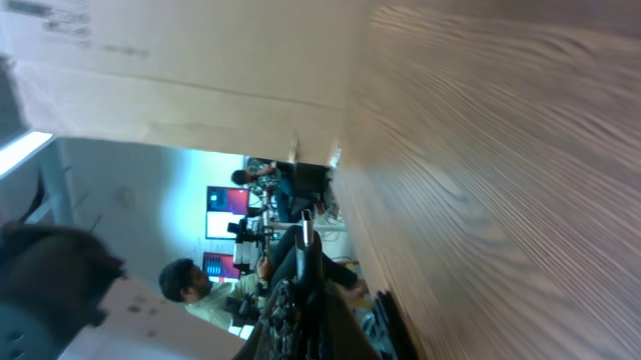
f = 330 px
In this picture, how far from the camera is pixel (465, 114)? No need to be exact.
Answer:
Roughly 13 inches.
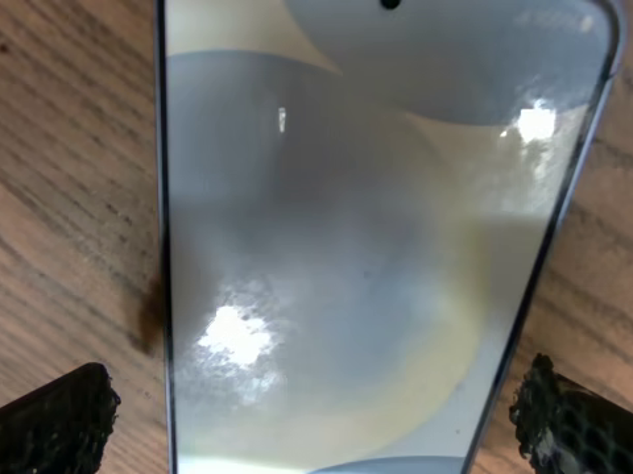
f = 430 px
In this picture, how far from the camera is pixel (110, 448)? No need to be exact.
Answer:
Roughly 5 inches.
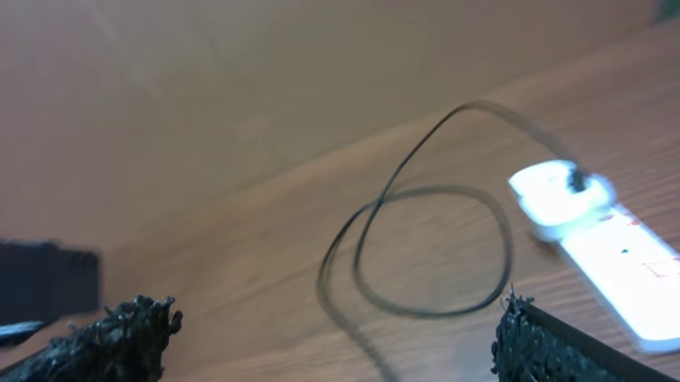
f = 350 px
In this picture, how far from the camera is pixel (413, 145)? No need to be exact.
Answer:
Roughly 23 inches.
